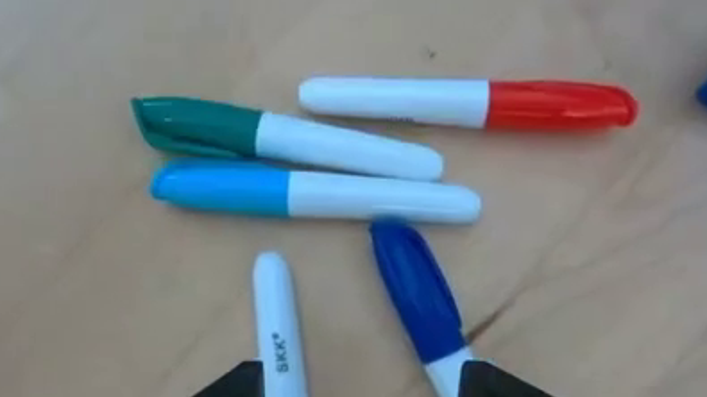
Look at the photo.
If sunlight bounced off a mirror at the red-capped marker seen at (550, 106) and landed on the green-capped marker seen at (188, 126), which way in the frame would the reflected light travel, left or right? left
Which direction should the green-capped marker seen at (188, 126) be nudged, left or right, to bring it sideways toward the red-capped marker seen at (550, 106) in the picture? right
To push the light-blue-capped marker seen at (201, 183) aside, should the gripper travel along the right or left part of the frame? left
